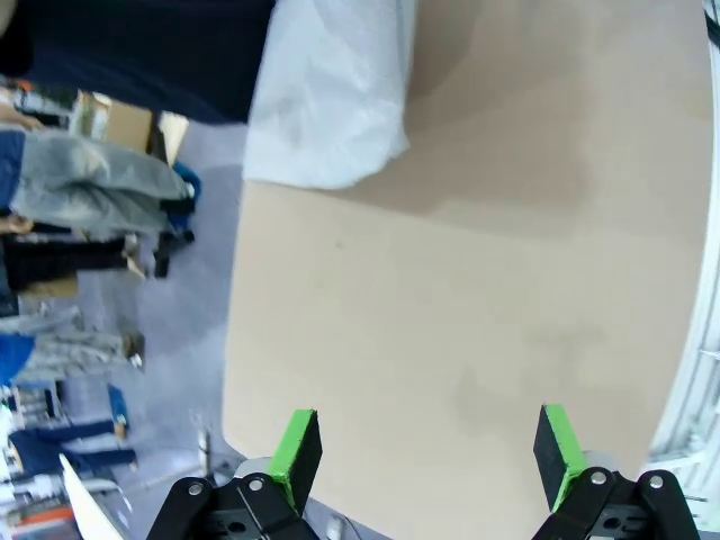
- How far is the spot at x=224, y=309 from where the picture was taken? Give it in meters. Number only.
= 1.936
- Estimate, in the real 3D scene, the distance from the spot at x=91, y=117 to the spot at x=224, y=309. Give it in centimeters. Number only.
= 167.7
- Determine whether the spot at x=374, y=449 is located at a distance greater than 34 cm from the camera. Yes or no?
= Yes.
